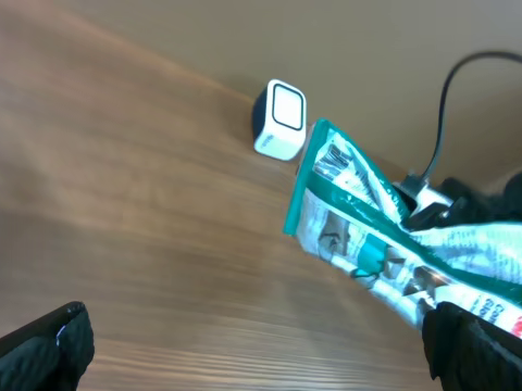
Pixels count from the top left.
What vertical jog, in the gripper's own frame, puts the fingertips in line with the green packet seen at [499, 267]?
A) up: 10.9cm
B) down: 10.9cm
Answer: B)
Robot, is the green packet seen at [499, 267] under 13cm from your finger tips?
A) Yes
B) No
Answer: B)
